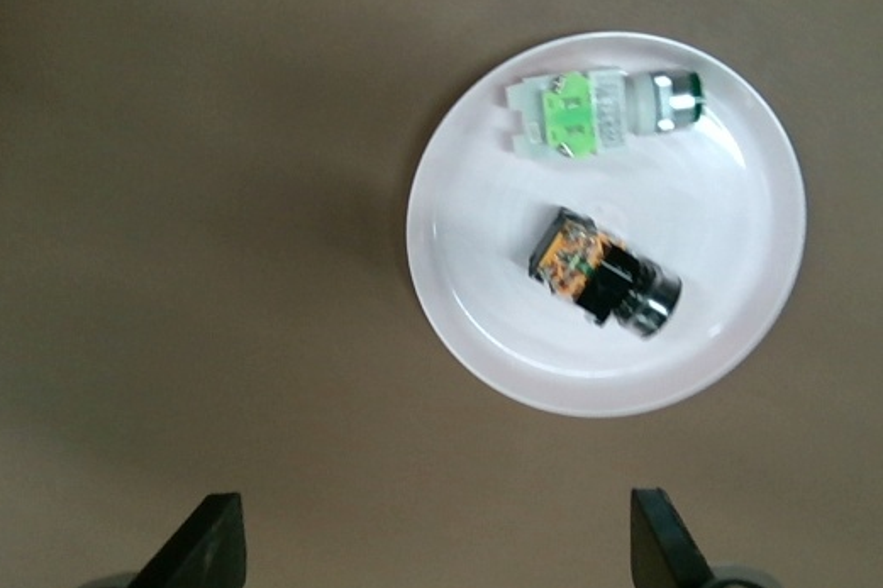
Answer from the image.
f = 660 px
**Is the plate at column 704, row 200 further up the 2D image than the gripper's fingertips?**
Yes.

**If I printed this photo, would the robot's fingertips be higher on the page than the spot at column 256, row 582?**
Yes.

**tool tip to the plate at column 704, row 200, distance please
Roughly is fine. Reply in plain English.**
Estimated at 21cm.

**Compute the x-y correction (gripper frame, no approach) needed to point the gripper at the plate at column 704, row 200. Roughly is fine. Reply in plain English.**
Move 12cm right and 7cm up.

